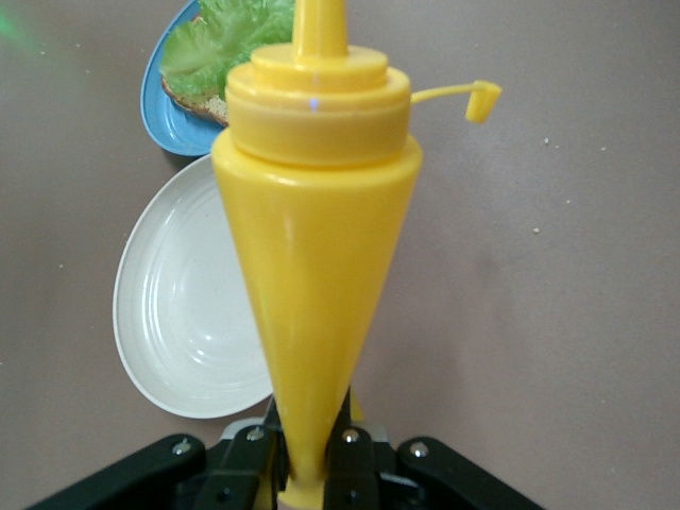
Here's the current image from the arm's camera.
the bottle near [313, 213]–point [190, 96] distance - 351 millimeters
depth reading for the bottle near [313, 213] - 71 millimeters
camera-nearest of point [329, 301] and point [190, 96] - point [329, 301]
point [468, 476] range from camera - 99 millimeters
distance to point [6, 289] minus distance to point [327, 446] - 313 millimeters
